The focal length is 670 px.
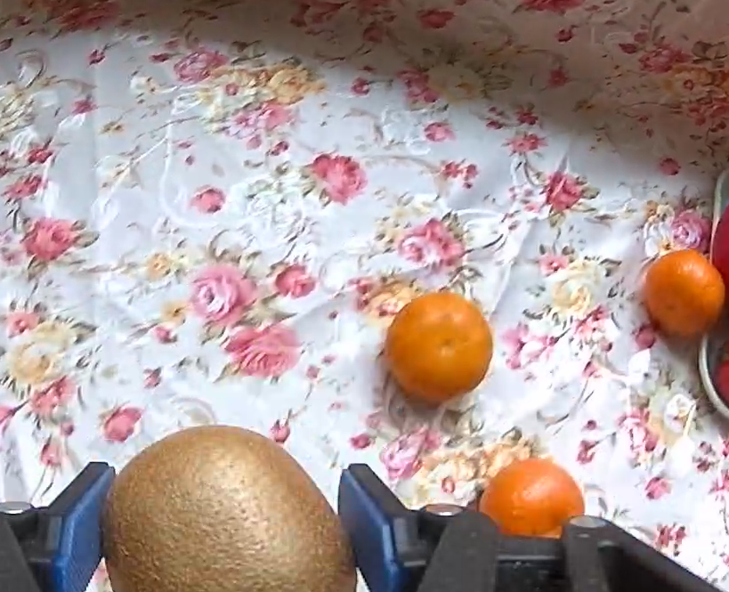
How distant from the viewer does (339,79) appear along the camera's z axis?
0.323m

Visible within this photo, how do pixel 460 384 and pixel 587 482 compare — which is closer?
pixel 460 384

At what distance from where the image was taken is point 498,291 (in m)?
0.299

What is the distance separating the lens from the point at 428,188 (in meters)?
0.310

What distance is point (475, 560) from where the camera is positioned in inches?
3.46

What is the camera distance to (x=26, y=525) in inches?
3.65

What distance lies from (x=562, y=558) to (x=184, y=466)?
69 millimetres

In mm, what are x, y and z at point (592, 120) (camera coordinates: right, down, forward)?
(128, -95, 343)

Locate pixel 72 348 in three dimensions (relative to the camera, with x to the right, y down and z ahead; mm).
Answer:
(-122, 22, 260)

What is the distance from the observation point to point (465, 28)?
0.324m

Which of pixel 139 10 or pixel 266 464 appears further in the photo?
pixel 139 10

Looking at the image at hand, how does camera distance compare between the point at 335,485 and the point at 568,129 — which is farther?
the point at 568,129

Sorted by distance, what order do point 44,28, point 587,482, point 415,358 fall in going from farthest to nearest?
point 44,28
point 587,482
point 415,358

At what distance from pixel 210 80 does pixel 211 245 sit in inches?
3.54

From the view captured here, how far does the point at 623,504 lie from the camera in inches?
10.96

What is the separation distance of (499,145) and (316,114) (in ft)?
0.303

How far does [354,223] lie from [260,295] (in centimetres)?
5.5

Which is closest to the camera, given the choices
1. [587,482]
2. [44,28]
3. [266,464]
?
[266,464]

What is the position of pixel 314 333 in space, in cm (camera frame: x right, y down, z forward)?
(-2.1, 1.6, 27.9)

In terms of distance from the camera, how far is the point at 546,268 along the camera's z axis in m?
0.309

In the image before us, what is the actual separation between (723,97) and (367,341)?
0.761ft

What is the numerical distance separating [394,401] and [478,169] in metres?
0.120

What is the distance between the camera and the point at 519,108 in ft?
1.109
